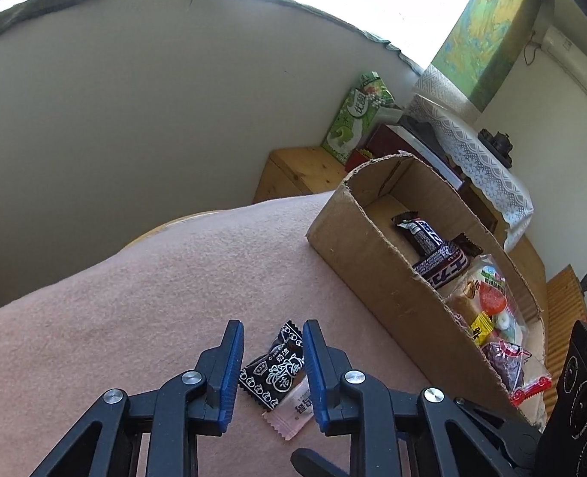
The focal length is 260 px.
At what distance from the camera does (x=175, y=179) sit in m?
0.591

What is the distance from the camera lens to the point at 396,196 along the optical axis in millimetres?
301

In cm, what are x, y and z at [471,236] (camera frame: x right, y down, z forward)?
(20.5, -0.6, 25.5)

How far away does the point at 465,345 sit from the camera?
128mm

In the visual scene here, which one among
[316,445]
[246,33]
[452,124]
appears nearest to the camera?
[316,445]

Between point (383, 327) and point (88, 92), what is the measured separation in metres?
0.527

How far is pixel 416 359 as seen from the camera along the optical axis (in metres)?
0.171

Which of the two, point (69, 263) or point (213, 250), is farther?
point (69, 263)

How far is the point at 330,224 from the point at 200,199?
613mm

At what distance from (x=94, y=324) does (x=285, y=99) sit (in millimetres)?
661

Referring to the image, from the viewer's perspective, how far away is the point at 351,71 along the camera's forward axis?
2.173ft

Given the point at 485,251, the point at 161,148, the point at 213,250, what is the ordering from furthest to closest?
the point at 161,148, the point at 485,251, the point at 213,250

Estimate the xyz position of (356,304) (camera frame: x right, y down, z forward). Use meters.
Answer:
(0.048, 0.049, 0.190)

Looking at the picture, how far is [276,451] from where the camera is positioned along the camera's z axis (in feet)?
0.359

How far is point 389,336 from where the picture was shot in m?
0.184

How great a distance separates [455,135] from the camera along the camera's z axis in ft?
2.957

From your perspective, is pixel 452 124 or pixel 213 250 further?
pixel 452 124

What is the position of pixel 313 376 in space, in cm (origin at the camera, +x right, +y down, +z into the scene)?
(0.8, 4.8, 8.3)

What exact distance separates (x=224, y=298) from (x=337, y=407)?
10.5cm

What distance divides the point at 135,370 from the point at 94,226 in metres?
0.564

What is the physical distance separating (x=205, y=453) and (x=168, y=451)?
0.266ft

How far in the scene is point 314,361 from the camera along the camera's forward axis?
88mm

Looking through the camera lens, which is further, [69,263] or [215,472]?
[69,263]
